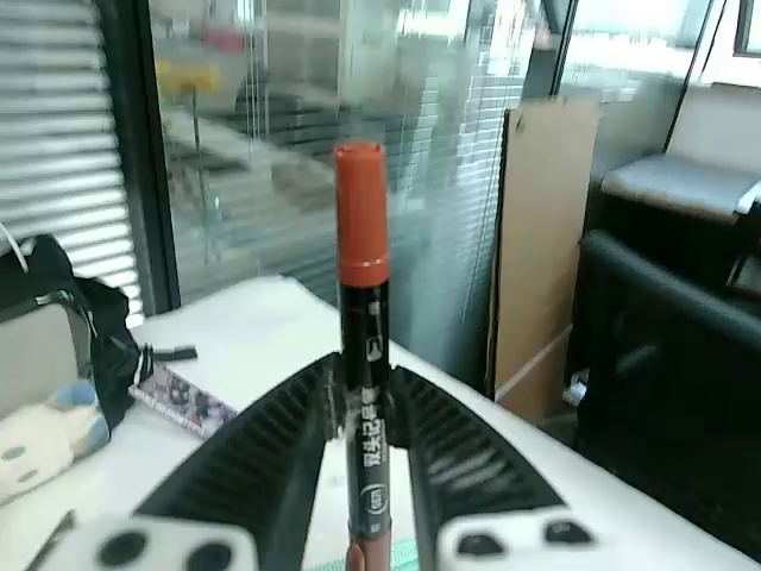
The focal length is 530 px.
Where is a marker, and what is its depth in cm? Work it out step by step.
Pixel: (359, 346)
Opposite edges: (343, 356), (388, 355)
Span in pixels = sqrt((388 - 343)^2 + (356 - 355)^2) = 45 px
Physical span: about 1.1 cm
Distance = focal length * physical span / span in pixels = 530 * 1.1 / 45 = 13.0 cm
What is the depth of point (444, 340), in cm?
122.5
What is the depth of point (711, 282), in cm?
130.6
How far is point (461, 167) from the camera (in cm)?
106.1
